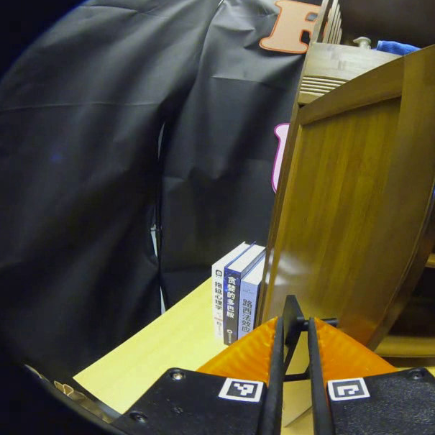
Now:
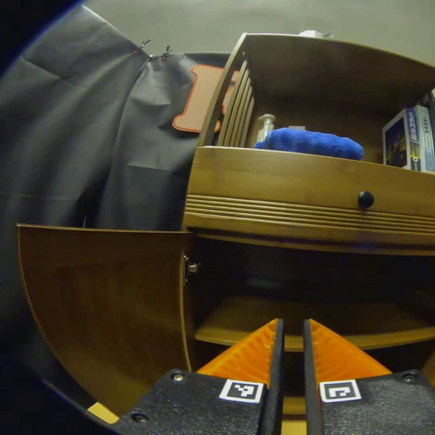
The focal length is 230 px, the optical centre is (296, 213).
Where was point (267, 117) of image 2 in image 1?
[362, 39]
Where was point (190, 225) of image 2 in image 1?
[304, 103]
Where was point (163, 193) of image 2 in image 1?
[250, 101]
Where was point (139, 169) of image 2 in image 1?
[226, 80]
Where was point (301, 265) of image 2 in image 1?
hidden
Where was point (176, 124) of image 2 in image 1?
[263, 45]
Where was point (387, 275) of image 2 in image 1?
out of view
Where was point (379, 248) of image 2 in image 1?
out of view
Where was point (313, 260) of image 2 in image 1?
hidden
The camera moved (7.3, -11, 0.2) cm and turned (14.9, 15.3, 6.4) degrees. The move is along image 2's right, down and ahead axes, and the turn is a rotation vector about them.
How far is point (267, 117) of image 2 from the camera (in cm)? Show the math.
Same point in image 1: (362, 39)
Lens distortion: too large to triangulate
Estimated depth ≈ 58.1 cm
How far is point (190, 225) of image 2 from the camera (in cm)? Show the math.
Same point in image 1: (304, 103)
Lens distortion: too large to triangulate
Estimated depth ≈ 31.7 cm
